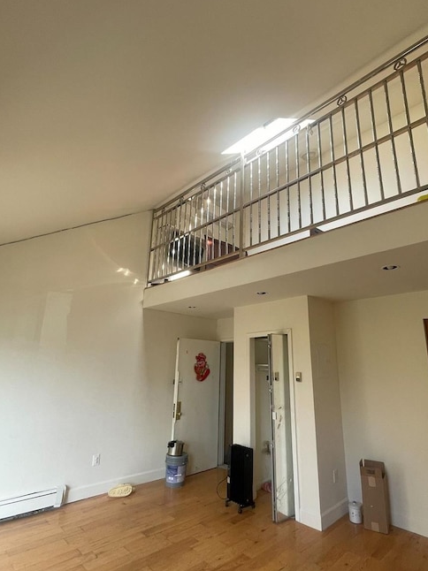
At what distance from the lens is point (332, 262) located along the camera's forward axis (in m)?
2.34

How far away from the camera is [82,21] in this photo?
4.80 ft

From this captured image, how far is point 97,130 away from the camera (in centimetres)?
224

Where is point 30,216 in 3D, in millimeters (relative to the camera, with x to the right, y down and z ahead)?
(-1829, -692, 3149)

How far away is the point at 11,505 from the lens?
3199 mm

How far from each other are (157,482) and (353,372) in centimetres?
312

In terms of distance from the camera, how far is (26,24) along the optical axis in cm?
140

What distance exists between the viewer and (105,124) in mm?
2206

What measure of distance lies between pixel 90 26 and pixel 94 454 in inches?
165

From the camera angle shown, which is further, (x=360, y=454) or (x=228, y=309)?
(x=228, y=309)

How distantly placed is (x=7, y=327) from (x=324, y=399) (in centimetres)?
367

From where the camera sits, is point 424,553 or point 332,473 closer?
point 424,553

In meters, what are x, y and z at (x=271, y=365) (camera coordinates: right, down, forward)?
(0.68, 0.93, 3.29)

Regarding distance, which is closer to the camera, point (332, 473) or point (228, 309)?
point (332, 473)

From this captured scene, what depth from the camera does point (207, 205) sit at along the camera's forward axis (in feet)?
14.2

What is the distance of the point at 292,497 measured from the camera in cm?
317

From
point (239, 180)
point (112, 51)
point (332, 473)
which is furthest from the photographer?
point (239, 180)

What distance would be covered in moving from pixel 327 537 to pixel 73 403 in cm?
315

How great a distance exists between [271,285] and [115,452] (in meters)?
3.04

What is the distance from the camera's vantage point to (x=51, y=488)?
11.3 ft

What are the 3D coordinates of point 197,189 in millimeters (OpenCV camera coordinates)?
(-207, -1368, 4288)

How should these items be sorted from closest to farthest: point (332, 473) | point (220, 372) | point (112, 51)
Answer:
point (112, 51) < point (332, 473) < point (220, 372)

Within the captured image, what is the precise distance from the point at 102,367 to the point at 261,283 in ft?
8.11
